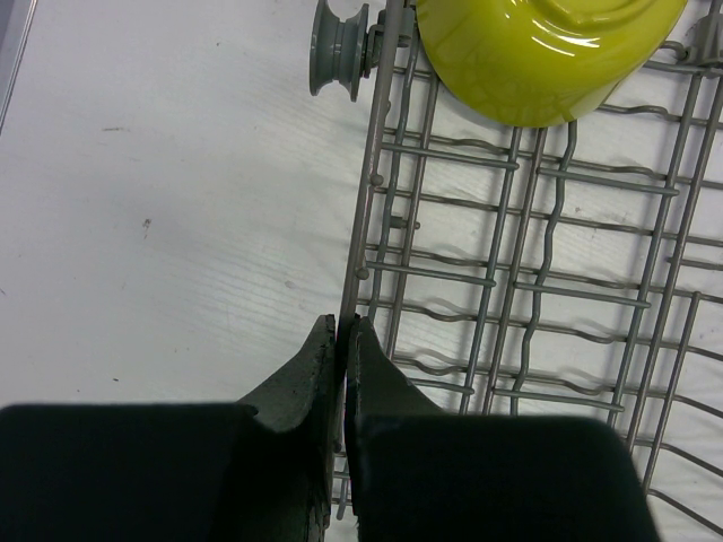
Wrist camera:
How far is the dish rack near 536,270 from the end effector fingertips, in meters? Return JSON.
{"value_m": 0.125}
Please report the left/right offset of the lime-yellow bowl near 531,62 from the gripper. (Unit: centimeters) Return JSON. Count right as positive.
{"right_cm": 6.9}
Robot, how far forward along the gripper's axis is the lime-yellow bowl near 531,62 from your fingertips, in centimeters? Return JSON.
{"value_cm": 8.6}
